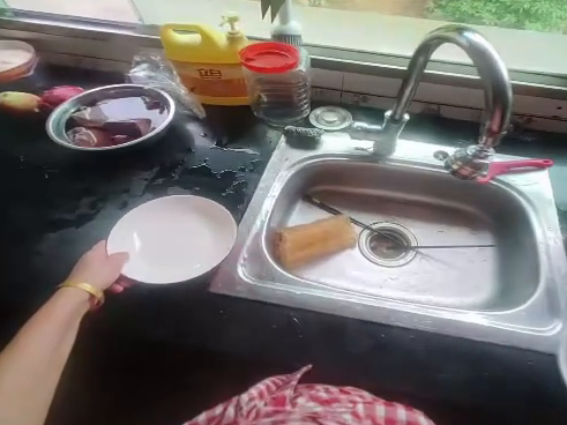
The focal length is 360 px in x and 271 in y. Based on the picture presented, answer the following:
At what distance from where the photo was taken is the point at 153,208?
1.897 ft

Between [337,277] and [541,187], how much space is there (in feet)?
1.360

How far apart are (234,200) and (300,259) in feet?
0.586

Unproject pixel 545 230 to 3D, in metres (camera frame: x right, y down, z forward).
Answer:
(0.424, 0.040, 0.566)

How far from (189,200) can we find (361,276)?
13.69 inches

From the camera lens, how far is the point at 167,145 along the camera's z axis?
73.1 centimetres

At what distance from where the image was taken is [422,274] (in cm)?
68.1

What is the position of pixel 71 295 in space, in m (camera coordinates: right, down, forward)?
(-0.224, 0.112, 0.448)

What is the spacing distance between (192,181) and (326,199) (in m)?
0.266

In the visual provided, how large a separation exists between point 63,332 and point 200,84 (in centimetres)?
54.3

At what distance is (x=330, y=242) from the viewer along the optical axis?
0.692 m

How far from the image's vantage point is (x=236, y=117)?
74.3 centimetres

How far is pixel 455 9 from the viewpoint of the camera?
3500mm

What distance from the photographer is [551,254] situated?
550 mm

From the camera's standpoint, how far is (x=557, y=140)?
2.131 ft

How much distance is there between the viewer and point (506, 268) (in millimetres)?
630

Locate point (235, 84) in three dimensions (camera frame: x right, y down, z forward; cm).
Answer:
(-9.4, -32.4, 66.5)
